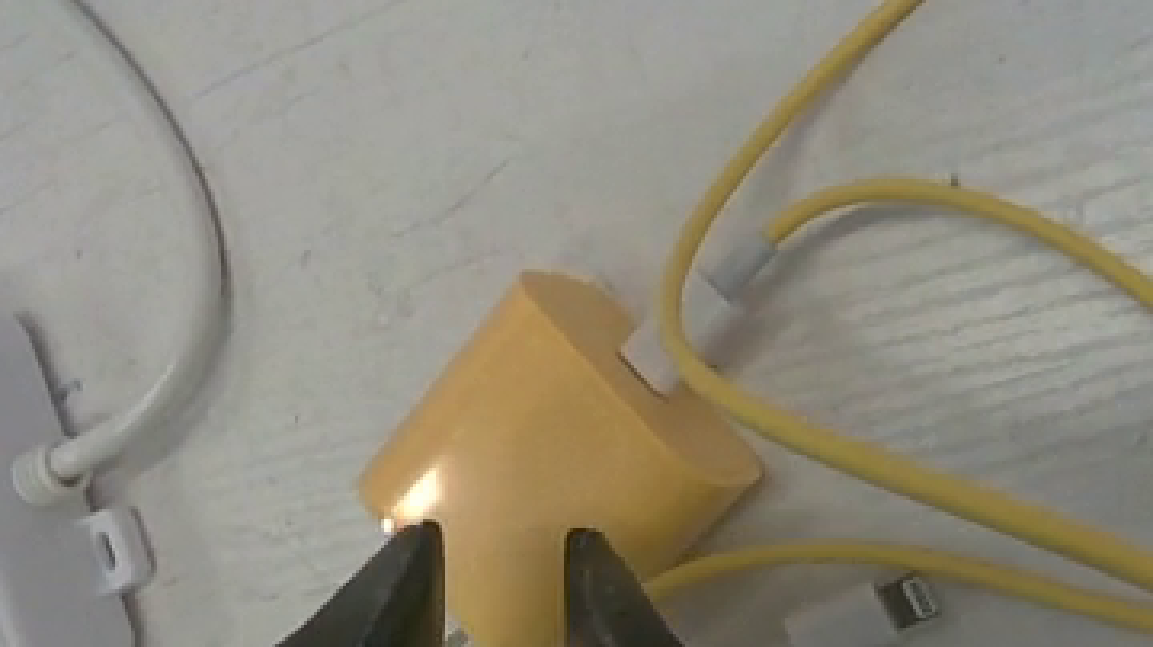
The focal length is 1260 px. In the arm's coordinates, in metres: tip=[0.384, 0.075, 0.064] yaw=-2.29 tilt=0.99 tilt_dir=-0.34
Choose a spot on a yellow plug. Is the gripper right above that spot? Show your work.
Yellow plug: pixel (539, 437)
Where the gripper would land: (566, 549)
Offset right in the picture ≈ -0.007 m
Offset up in the picture ≈ 0.014 m
Picture right, in the arm's axes = (cos(yaw), sin(yaw)) = (cos(-2.29), sin(-2.29)) = (-0.659, -0.752)
Picture up, in the arm's axes = (-sin(yaw), cos(yaw)) = (0.752, -0.659)
Move = offset right × picture right + offset up × picture up = -0.007 × (-0.659, -0.752) + 0.014 × (0.752, -0.659) = (0.015, -0.004) m
Goal = tip + move = (0.384, 0.075) + (0.015, -0.004) = (0.399, 0.071) m
Length of the move = √(0.015² + (-0.004)²) = 0.016 m
Lined up (within 0.02 m)? 0.016 < 0.02, so yes
